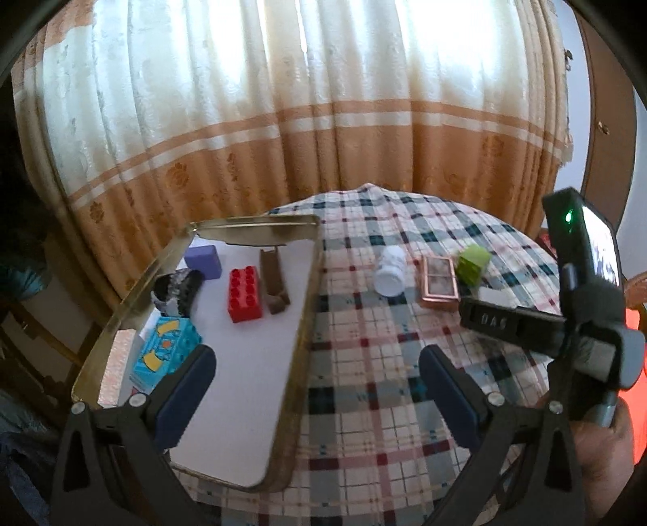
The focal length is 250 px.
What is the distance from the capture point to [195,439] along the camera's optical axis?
0.471 ft

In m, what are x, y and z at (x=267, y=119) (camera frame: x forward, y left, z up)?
(0.486, 0.113, 0.367)

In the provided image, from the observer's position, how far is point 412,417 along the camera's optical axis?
0.158 meters

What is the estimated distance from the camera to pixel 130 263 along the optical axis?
0.765 meters

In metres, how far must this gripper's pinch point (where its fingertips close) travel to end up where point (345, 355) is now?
0.091

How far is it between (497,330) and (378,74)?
0.566 meters

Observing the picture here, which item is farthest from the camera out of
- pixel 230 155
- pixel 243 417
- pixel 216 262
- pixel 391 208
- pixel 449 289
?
pixel 230 155

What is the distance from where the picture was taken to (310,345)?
21.0 cm

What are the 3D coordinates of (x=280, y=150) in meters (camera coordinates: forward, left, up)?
(0.545, 0.086, 0.308)

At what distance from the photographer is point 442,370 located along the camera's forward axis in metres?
0.081

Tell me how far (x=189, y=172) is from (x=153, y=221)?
212 mm

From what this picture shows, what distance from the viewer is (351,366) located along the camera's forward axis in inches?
7.94

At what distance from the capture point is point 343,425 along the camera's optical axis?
16.1 centimetres

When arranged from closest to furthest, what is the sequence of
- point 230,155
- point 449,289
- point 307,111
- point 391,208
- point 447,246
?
point 449,289 < point 447,246 < point 391,208 < point 307,111 < point 230,155

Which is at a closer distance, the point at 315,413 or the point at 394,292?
the point at 315,413

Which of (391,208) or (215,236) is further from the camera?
(391,208)

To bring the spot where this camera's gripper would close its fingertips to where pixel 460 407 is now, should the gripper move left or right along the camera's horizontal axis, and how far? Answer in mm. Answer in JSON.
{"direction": "right", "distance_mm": 48}

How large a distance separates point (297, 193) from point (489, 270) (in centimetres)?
50.9

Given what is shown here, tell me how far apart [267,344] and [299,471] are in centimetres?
11.5

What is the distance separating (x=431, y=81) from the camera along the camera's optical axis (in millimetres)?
407

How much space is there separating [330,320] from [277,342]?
5.9 cm

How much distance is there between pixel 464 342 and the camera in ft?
0.655

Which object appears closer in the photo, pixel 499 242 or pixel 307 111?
pixel 499 242

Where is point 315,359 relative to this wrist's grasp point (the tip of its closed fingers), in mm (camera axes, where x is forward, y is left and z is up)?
(80, 1, -38)

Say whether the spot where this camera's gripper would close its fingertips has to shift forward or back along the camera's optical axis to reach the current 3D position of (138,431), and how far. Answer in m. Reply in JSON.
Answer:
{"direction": "back", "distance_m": 0.084}

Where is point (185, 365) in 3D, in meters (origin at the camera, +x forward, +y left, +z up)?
(0.084, 0.052, -0.035)

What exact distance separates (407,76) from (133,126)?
2.391 feet
